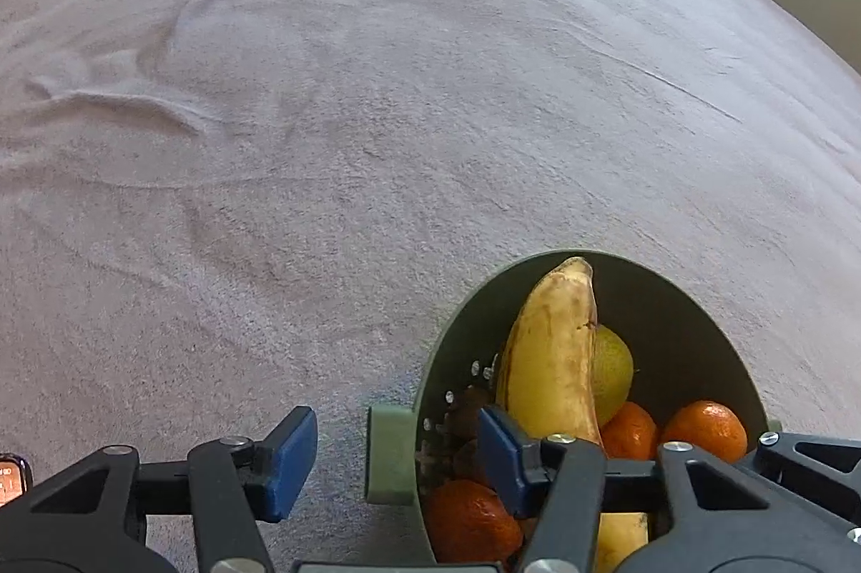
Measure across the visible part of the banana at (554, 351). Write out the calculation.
Real span: about 3.4 cm
Opposite edges: (502, 353), (592, 350)
Span in the image = sqrt((592 - 502)^2 + (353 - 350)^2) = 90 px
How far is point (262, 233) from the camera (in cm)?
29.2
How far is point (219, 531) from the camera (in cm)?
6.9
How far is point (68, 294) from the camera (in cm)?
24.5
